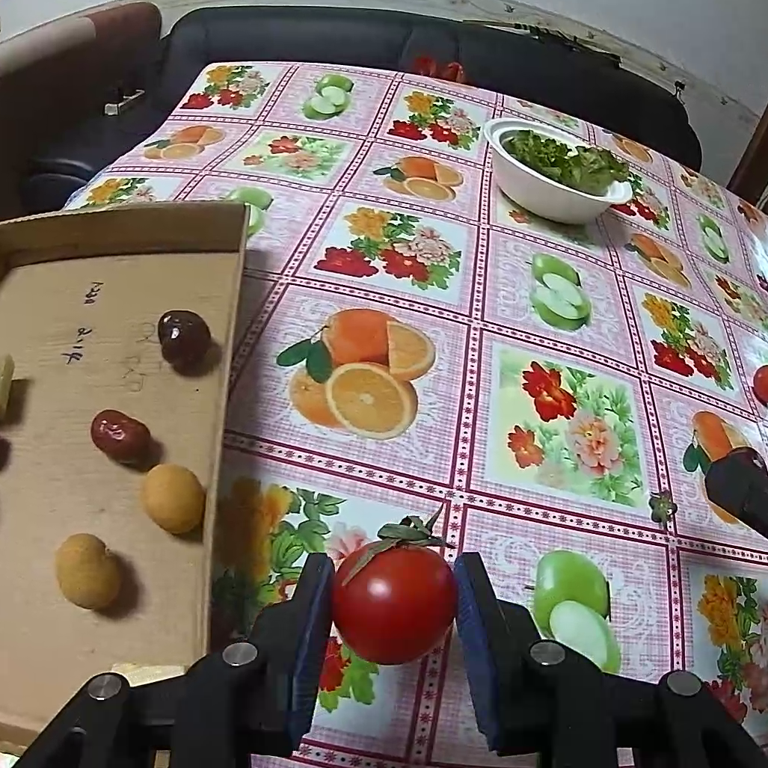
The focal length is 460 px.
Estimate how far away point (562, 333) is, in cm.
28.5
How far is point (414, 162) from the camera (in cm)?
38.5
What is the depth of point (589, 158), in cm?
32.5
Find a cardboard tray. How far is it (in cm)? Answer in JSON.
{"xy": [72, 292], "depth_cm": 23.1}
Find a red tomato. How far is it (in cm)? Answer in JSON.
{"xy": [396, 609], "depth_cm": 10.1}
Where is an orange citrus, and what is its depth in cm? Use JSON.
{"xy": [371, 404], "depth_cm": 23.0}
